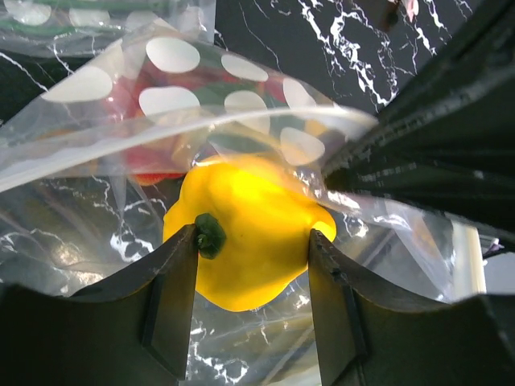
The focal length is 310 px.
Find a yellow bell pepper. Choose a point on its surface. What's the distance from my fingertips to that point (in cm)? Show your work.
Where the fingertips would meet: at (254, 236), depth ≈ 14.9 cm
Yellow bell pepper: at (253, 215), depth ≈ 13.9 cm
Forward = object depth - fingertip depth = 13.9 - 14.9 = -1.0 cm
Right of the fingertips ≈ -0.1 cm
Down from the fingertips ≈ -1.1 cm
Straight-line distance = √(forward² + right² + down²) = √((-1.0)² + (-0.1)² + (-1.1)²) = 1.5 cm
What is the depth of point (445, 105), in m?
0.082
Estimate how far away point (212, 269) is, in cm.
14.6
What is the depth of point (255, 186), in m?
0.143
